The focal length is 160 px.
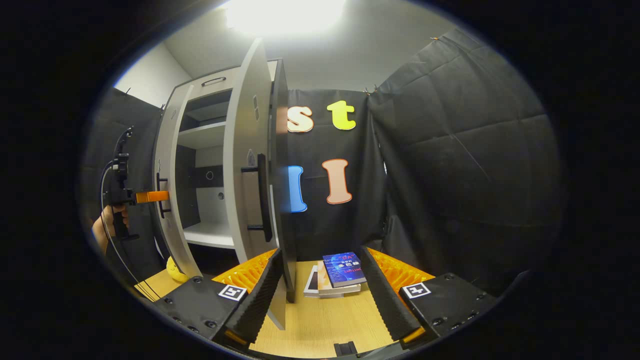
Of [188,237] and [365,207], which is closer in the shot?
[188,237]

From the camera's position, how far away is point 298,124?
56.3 centimetres

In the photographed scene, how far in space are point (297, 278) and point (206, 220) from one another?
1.241 feet

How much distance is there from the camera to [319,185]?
54.9 cm

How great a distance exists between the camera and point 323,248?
53.6 centimetres

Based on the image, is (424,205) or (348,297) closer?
(348,297)

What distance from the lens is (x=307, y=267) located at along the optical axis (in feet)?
1.410

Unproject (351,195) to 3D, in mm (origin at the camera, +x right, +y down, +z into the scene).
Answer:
(106, 46, 560)

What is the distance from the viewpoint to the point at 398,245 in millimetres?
459

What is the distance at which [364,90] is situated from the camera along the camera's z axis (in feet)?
2.046

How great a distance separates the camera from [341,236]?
1.797 feet

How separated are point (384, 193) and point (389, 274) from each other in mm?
483

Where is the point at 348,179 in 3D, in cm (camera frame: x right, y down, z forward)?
(9.7, -1.8, 56.2)

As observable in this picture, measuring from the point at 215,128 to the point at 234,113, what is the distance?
0.302 metres

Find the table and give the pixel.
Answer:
[320,315]

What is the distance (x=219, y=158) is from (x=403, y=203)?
61.6cm

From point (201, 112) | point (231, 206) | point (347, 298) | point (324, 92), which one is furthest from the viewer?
point (324, 92)

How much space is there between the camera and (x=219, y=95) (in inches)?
12.05
